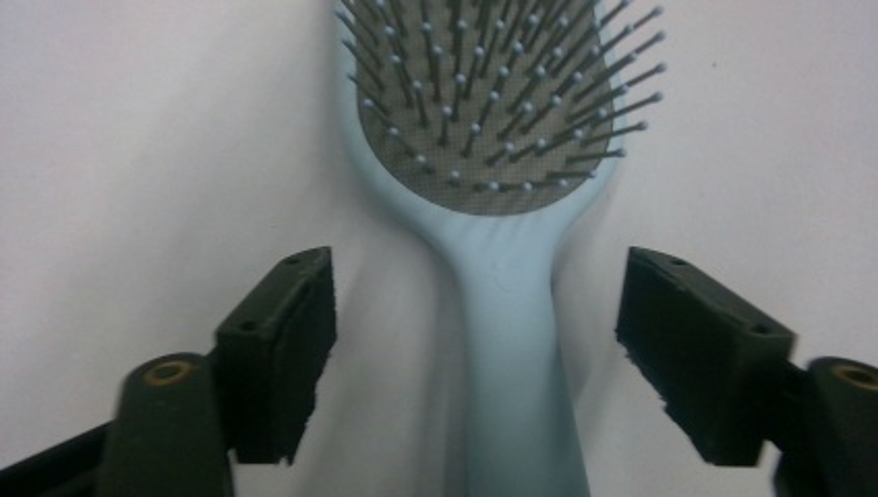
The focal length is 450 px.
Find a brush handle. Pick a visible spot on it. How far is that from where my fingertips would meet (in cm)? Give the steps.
Where the fingertips would meet: at (477, 278), depth ≈ 11.4 cm
Brush handle: at (522, 437), depth ≈ 9.2 cm
Ahead = object depth - fingertip depth = 9.2 - 11.4 = -2.2 cm
Right of the fingertips ≈ 0.8 cm
Down from the fingertips ≈ 3.2 cm
Distance = √(ahead² + right² + down²) = √((-2.2)² + 0.8² + 3.2²) = 4.0 cm
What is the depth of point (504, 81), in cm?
9.9
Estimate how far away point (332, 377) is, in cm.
10.9
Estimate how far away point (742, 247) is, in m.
0.125
